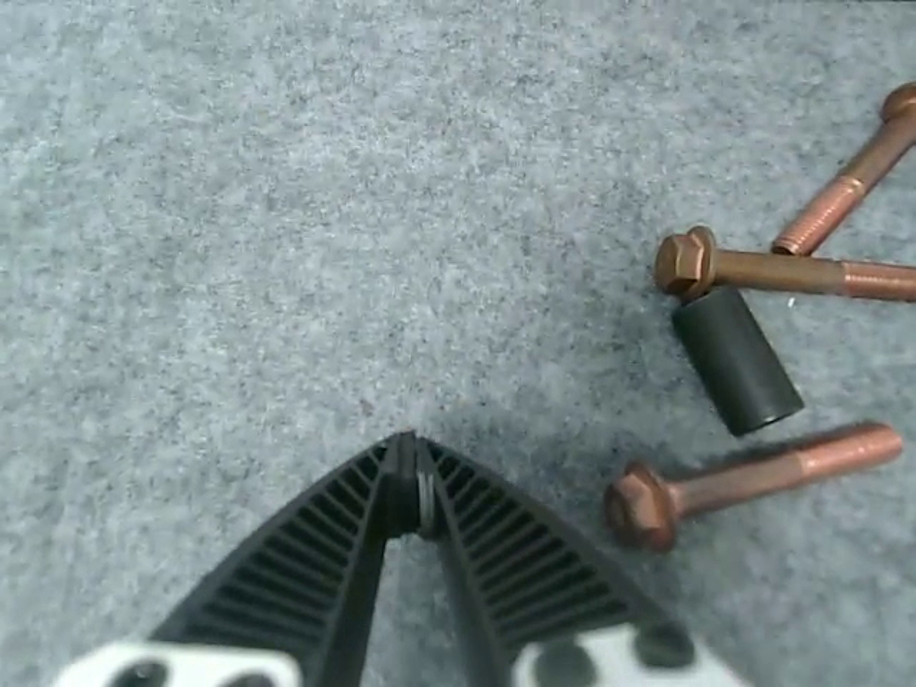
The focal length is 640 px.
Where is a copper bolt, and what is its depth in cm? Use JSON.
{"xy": [647, 507], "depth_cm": 14.1}
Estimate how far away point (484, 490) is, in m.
0.116
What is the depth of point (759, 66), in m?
0.212
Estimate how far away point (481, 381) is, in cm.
16.9
